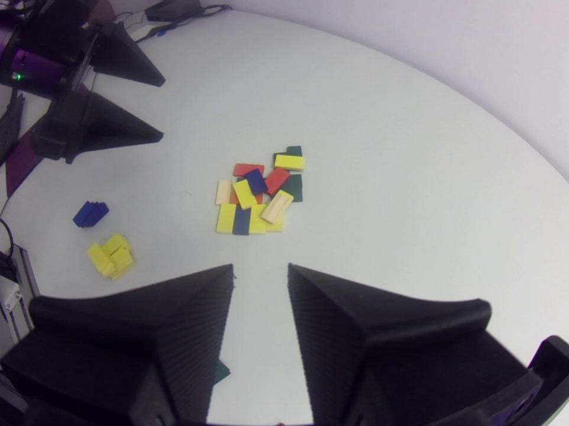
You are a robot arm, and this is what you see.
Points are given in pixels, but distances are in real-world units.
Query: Tell me how far it is between the point at <307, 239> and the point at <217, 49>.
Result: About 54.9 centimeters.
Query: With the point at <290, 387> as zero, what's the depth of the point at <81, 257>?
Result: About 7.7 centimeters.
Query: Would the point at <307, 239> be farther from the viewpoint than the point at <274, 61>?
Result: No.
Query: I'm trying to figure out if the point at <355, 276> or the point at <217, 49> is closer to the camera. Which?
Result: The point at <355, 276>.
